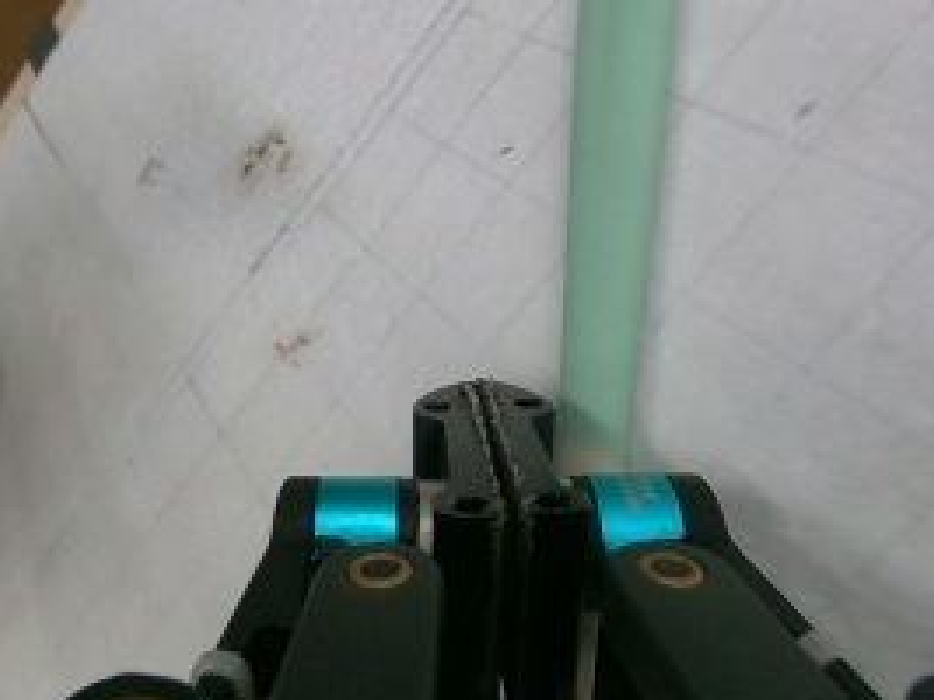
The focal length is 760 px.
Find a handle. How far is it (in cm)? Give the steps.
Position in the image: (613, 211)
Edge pixels: (568, 232), (651, 238)
Size in pixels = sqrt((651 - 568)^2 + (238 - 232)^2) = 83 px
Actual size: about 1.2 cm
Distance from the camera = focal length * actual size / size in pixels = 760 * 1.2 / 83 = 11.0 cm
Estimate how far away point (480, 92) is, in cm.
13.9
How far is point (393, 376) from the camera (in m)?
0.130
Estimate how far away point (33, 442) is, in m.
0.207
